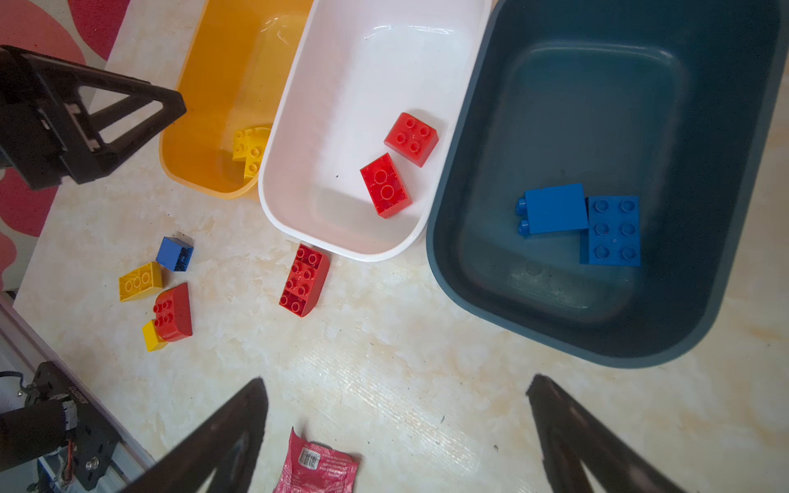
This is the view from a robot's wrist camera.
Would a gripper nudging the flat blue brick near column 612, row 230 straight to the image's closest side edge push it left or right?
Answer:
Right.
Which horizontal direction in the camera image points from the upright red brick near column 411, row 138 toward the tipped blue brick near column 555, row 209: left or right?
Answer:
Right.
In which direction, leftward or rightward from the camera, would a sideways sweep of the flipped red brick near column 385, row 186 bring it into contact with the flat blue brick near column 612, row 230?
Answer:
Rightward.
If the aim is to nudge the upright red brick near column 411, row 138 so it ends up nearer the tipped blue brick near column 555, row 209, should the gripper contact the upright red brick near column 411, row 138 on its left or right side from the camera's perspective?
Answer:
Left.
